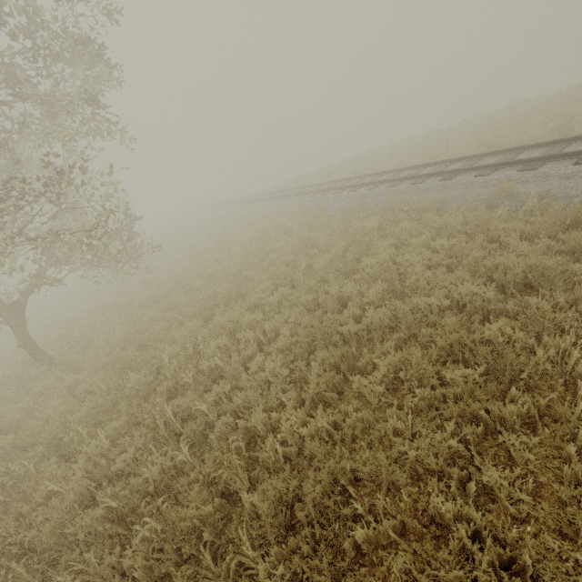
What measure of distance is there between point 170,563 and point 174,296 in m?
9.11

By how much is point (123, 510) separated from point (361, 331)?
4663mm

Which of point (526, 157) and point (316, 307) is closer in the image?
point (316, 307)

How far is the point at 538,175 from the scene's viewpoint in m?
7.82

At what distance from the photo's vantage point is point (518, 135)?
43.1 feet

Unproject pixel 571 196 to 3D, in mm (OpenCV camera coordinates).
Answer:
(6323, -2121, 6559)

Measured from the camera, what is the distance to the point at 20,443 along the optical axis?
6.53 meters

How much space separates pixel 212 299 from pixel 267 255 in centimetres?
270

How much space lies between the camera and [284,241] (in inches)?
484

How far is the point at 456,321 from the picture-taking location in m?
4.50

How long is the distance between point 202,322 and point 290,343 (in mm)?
3556

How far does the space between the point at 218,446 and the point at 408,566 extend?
8.02 ft

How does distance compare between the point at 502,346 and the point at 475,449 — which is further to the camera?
the point at 502,346

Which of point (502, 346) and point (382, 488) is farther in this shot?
point (502, 346)

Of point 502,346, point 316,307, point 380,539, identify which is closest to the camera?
point 380,539

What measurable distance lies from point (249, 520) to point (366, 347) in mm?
3293

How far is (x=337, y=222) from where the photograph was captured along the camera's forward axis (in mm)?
12180

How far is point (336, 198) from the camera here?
14.9 metres

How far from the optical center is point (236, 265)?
12133 millimetres

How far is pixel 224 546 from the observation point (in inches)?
140

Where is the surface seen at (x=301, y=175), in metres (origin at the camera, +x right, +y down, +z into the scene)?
(1.12, -12.30, 31.12)

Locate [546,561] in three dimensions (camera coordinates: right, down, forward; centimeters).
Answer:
(199, 211, 227)

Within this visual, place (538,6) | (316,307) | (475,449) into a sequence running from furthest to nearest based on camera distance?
1. (538,6)
2. (316,307)
3. (475,449)
